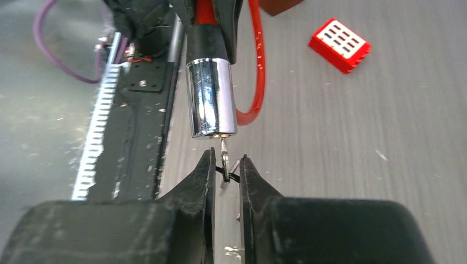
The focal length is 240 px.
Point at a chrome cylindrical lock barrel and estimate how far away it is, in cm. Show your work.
Pixel: (211, 104)
Edges: (187, 83), (231, 79)
Size in the image = √((231 − 187)² + (83 − 79)²) = 44 px
Physical size ≈ 2.3 cm
Distance from the camera = focal length × physical size ÷ size in the image = 240 × 2.3 ÷ 44 = 12.5 cm
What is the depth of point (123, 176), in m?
0.39
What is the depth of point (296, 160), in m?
0.41
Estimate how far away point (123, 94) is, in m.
0.44
